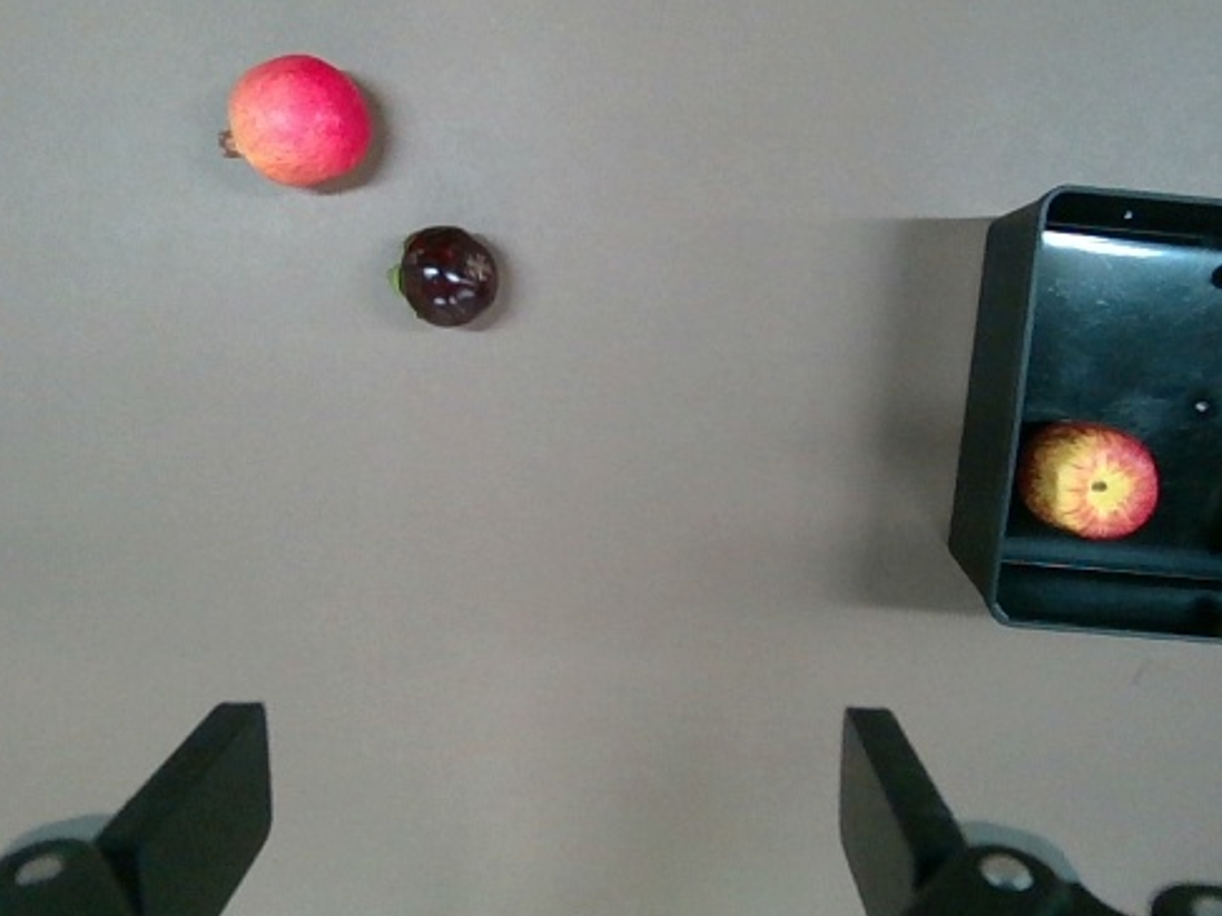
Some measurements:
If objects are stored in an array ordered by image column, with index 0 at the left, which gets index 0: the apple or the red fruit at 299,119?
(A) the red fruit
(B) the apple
A
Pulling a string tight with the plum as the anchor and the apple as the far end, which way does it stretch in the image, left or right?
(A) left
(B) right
B
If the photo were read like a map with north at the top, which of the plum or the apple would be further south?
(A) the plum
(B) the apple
B
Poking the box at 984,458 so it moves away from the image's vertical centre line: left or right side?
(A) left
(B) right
A
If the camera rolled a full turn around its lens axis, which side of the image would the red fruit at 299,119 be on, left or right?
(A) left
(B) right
A
